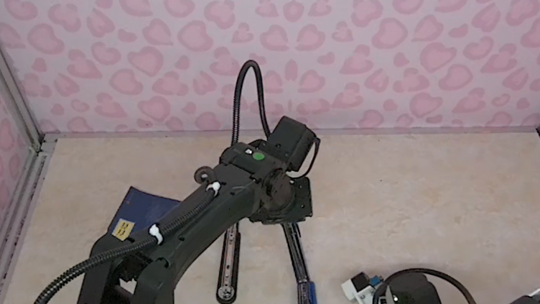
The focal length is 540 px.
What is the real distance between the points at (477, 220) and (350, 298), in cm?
36.6
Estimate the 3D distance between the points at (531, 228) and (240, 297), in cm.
59.8
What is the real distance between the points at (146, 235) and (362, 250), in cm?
57.5
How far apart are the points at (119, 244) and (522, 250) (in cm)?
81.5
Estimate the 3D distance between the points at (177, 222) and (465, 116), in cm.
88.3
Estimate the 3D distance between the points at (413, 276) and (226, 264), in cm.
34.3
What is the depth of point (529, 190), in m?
1.136
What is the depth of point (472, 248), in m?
1.039
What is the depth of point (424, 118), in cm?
124.8
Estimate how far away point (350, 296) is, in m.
0.893
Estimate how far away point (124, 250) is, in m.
0.546
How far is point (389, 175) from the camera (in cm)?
115.7
